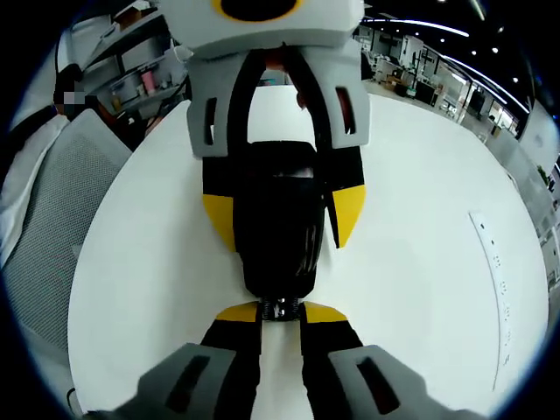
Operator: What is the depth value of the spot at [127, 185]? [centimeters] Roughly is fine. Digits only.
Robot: 21
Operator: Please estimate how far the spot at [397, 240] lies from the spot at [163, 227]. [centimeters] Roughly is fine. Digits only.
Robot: 24
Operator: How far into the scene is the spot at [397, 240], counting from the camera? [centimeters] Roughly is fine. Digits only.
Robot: 15
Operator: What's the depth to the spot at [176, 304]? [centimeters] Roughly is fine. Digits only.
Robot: 12
